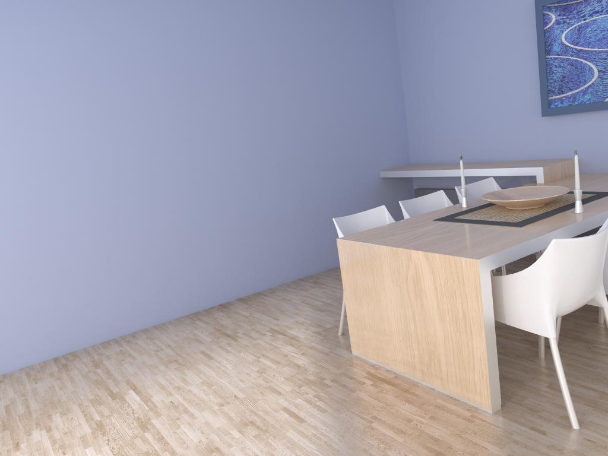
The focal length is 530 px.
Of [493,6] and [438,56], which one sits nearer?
[493,6]

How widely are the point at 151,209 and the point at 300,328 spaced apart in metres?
1.53

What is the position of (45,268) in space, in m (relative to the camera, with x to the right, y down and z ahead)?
(-1.86, 0.29, 3.78)

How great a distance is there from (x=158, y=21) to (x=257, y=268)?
7.19ft

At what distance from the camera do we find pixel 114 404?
2.98 meters

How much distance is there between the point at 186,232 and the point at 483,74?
2955 millimetres

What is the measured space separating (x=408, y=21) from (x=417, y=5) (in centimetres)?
18

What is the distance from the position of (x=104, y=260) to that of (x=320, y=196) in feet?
6.75

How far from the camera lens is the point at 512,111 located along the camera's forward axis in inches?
179

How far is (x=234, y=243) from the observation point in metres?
4.60

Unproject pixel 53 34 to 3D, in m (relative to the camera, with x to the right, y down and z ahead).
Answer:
(-1.76, -1.36, 3.70)

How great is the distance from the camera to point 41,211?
374cm

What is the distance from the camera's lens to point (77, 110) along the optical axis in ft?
12.5

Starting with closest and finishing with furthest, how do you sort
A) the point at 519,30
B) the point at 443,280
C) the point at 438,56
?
the point at 443,280 < the point at 519,30 < the point at 438,56

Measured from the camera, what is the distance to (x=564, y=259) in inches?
84.0

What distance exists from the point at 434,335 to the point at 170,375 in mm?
1665

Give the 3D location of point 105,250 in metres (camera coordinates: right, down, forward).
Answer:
(-1.51, 0.17, 4.00)

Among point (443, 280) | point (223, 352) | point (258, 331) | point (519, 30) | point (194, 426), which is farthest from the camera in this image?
point (519, 30)

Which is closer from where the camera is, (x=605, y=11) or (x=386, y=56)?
(x=605, y=11)

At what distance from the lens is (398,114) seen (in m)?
5.53

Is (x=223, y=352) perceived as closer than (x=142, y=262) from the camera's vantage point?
Yes

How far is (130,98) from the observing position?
13.2 feet

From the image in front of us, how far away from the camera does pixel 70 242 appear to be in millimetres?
3862
